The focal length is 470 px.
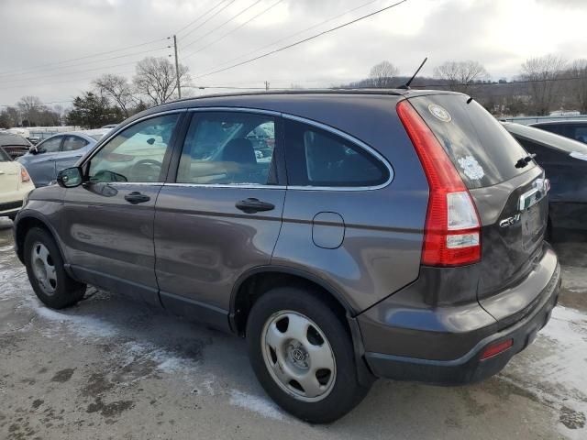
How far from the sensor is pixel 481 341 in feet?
6.73

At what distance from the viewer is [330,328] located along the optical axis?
2.31 metres

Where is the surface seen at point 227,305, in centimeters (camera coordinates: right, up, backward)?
(-40, -51, -280)

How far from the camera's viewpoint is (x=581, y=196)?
15.2ft

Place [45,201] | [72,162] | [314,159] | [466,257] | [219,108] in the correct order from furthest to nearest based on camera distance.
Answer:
[72,162] → [45,201] → [219,108] → [314,159] → [466,257]

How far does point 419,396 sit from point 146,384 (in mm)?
1723

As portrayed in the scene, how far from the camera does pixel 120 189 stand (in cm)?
341

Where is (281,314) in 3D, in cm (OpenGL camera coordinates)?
(-7, -51, -254)

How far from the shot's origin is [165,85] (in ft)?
242

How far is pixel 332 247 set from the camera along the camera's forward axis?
2.25m

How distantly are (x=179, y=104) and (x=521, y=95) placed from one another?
1525 inches

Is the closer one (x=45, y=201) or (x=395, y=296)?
(x=395, y=296)

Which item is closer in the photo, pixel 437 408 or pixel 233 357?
pixel 437 408

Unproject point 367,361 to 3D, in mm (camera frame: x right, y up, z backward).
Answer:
(353, -678, -2260)

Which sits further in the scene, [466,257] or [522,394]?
[522,394]

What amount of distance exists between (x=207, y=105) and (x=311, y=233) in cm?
126

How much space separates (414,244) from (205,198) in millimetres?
1314

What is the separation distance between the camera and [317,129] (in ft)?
8.00

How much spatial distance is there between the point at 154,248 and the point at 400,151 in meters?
1.82

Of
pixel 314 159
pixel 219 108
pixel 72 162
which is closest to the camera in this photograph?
pixel 314 159

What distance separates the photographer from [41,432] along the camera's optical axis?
262cm

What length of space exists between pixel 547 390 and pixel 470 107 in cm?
173

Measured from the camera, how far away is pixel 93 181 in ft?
12.1
